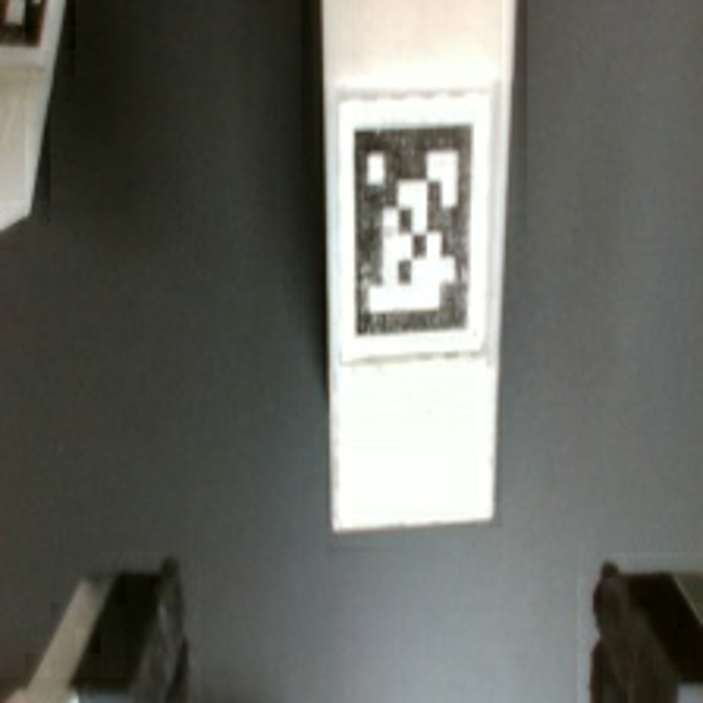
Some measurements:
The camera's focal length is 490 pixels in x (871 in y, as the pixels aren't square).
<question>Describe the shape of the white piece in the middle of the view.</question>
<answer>Long, straight and rectangular</answer>
<question>From the camera's viewpoint, is pixel (343, 466) closer in than the dark worktop at (158, 378)? Reply YES or NO.</question>
<answer>YES</answer>
<question>Can you tell how much farther the camera is from pixel (120, 208) than from the leg at (415, 268)?</question>
<answer>0.9in</answer>
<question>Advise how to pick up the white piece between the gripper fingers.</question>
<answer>Grip it by its two long sides and avoid scraping the patterned tag.</answer>
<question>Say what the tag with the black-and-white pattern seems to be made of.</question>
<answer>Printed paper or card</answer>
<question>From where this photo was taken, how far away is pixel (415, 397)?</question>
<answer>3.5in</answer>
